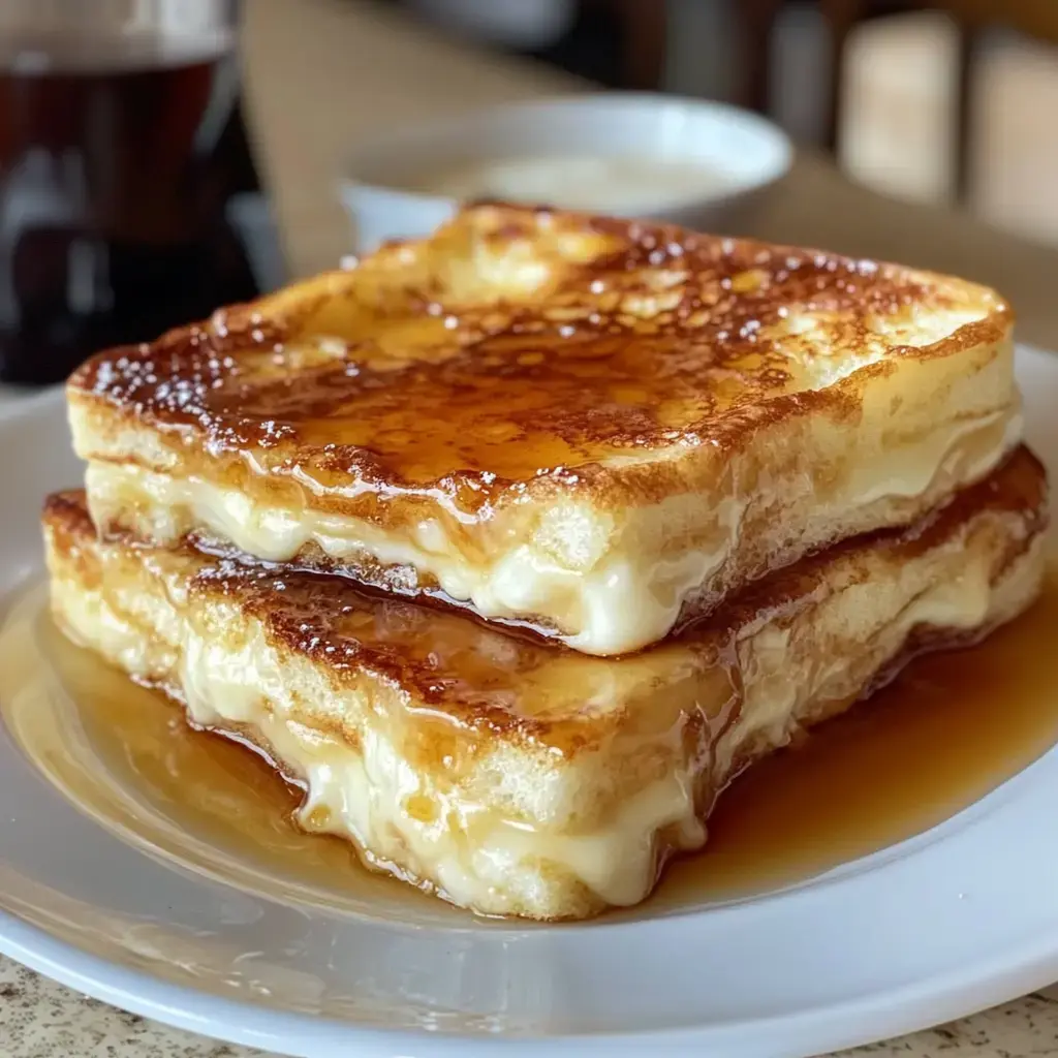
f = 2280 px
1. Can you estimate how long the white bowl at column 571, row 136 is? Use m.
0.114 metres
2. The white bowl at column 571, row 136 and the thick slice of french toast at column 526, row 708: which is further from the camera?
The white bowl
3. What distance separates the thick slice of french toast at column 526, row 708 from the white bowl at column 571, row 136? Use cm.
33.0 centimetres
